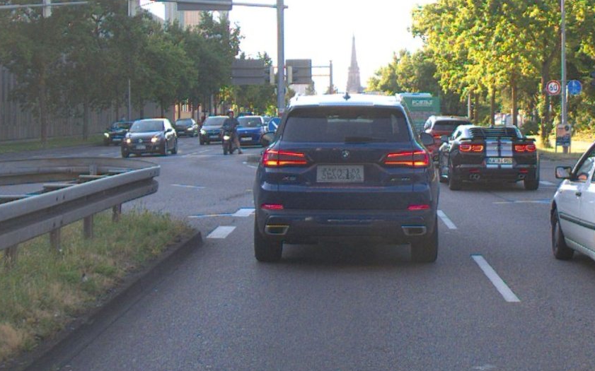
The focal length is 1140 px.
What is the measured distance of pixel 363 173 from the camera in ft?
36.4

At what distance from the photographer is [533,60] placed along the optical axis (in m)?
56.1

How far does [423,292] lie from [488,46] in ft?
174

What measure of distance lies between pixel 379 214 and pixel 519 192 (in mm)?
12840

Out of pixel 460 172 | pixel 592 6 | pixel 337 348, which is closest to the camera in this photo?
pixel 337 348

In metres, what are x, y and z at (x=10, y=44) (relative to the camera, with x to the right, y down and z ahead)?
(-13.99, -6.61, 56.55)

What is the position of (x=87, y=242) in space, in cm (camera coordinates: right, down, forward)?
(-215, 55, 1194)

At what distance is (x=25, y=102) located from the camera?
234 feet

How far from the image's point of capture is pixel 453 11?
6163 cm

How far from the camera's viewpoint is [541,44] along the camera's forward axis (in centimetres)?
5216

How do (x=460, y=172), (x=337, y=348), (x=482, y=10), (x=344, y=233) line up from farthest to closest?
(x=482, y=10) > (x=460, y=172) > (x=344, y=233) > (x=337, y=348)

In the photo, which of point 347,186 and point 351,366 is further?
point 347,186

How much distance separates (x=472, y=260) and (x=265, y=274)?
2.44 meters

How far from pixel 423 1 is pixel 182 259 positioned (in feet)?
168

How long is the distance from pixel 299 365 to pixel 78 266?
9.97 ft

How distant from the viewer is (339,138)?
11237mm

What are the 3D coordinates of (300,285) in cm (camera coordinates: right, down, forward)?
(3, 91, 1090)

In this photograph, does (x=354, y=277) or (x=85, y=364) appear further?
(x=354, y=277)

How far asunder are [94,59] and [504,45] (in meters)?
26.9

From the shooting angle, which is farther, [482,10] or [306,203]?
[482,10]

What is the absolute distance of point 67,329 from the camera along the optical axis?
7803 mm

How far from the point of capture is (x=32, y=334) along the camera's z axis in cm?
752

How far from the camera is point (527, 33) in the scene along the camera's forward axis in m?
50.0
